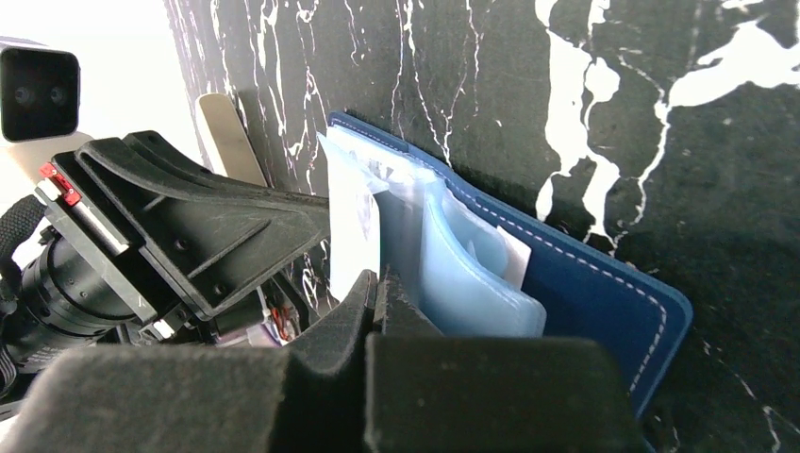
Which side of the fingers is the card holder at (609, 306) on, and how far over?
Right 5.7cm.

